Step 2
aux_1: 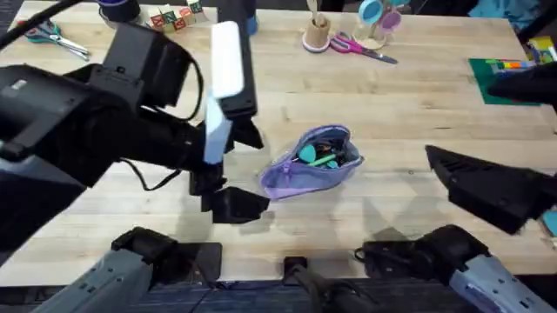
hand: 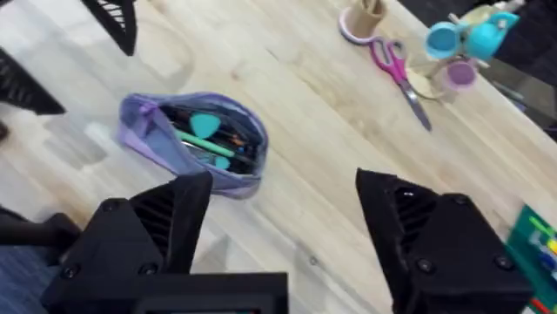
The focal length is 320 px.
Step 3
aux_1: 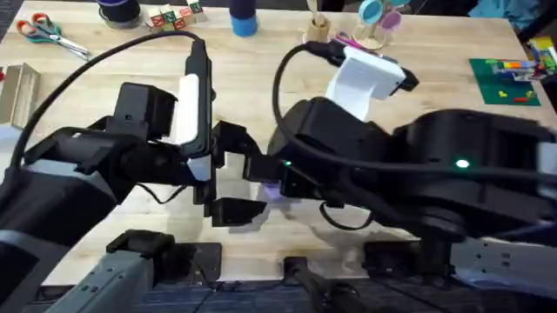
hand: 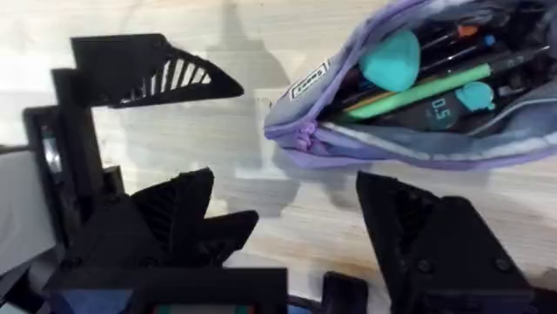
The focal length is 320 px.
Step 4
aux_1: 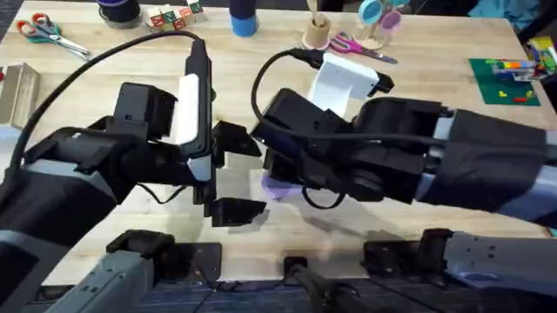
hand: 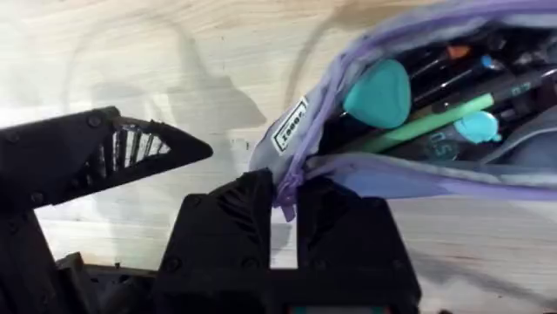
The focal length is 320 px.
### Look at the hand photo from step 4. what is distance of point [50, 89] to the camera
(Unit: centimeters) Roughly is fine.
Roughly 32 cm.

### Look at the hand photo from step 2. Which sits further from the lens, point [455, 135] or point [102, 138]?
Point [455, 135].

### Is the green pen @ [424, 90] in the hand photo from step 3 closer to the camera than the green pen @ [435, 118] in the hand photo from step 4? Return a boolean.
False

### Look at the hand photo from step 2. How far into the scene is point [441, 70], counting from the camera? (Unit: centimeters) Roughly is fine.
Roughly 61 cm.

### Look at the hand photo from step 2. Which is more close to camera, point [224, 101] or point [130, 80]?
Point [224, 101].

